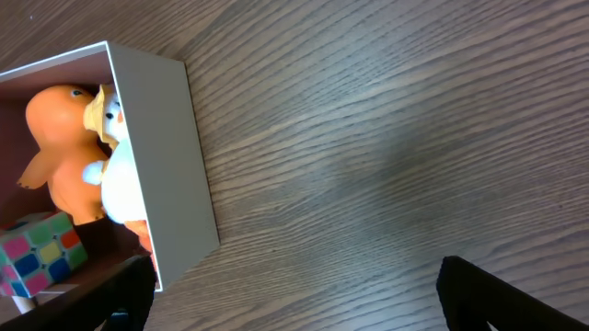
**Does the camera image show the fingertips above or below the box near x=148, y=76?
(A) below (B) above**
(A) below

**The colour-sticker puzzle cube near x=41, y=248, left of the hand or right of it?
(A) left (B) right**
(A) left

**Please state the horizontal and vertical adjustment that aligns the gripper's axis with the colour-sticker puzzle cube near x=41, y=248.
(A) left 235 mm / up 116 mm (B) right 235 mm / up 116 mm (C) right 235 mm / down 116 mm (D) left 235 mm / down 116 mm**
(D) left 235 mm / down 116 mm

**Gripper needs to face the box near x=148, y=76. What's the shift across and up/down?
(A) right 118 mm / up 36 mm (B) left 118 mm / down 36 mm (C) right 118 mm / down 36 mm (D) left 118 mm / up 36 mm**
(D) left 118 mm / up 36 mm

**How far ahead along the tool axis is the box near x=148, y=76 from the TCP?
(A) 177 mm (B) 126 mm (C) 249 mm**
(A) 177 mm

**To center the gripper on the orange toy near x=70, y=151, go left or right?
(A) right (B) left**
(B) left

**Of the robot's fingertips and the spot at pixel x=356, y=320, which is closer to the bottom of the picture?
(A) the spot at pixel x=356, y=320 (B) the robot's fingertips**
(A) the spot at pixel x=356, y=320

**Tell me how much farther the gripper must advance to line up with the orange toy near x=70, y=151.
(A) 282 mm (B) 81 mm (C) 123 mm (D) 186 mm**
(D) 186 mm

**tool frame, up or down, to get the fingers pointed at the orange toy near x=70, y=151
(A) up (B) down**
(B) down

